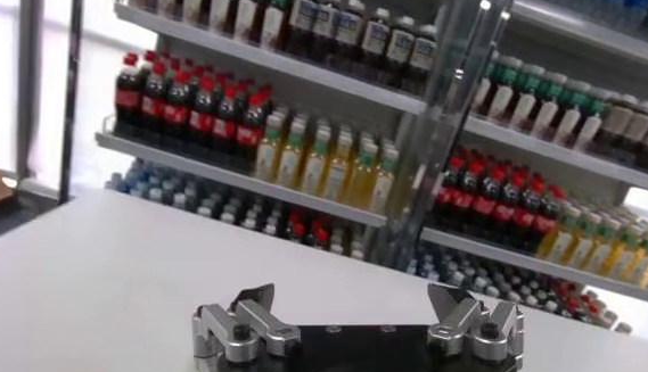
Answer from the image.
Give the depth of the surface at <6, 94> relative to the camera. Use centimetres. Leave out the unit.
169.8
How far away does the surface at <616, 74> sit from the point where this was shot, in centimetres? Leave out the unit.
111.0
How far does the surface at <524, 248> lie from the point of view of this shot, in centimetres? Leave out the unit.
116.4
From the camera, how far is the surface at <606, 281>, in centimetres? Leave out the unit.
115.0
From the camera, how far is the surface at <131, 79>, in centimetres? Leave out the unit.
103.7
